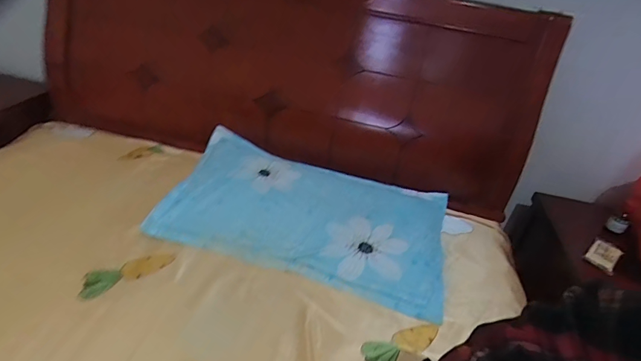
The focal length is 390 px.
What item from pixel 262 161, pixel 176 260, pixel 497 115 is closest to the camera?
pixel 176 260

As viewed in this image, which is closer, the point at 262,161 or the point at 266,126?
the point at 262,161

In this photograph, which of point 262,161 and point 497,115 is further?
point 497,115

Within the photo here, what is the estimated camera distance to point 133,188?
1047mm

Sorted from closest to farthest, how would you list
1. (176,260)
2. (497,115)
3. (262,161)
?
(176,260), (262,161), (497,115)

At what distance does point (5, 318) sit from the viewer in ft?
2.265

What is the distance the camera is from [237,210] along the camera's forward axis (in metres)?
0.961

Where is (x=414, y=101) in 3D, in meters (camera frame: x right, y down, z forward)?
(0.306, -0.256, 1.257)

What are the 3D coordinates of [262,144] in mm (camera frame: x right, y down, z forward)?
(-197, -122, 1311)

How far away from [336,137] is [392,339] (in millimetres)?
642

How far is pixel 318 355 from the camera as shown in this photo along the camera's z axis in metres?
0.741

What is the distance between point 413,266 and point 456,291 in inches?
4.50

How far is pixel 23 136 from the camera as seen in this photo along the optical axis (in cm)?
121.9

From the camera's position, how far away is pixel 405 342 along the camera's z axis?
78.2 centimetres

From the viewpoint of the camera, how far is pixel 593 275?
3.014 feet

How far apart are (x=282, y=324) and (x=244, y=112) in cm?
70.2

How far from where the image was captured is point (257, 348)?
0.769 meters

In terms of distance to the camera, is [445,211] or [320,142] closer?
[445,211]

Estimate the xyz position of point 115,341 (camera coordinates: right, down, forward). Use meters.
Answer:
(-0.388, 0.306, 0.733)

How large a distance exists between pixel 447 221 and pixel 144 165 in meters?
0.890

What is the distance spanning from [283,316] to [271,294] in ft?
0.185

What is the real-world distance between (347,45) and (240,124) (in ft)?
1.391

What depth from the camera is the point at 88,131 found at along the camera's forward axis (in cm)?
123.5
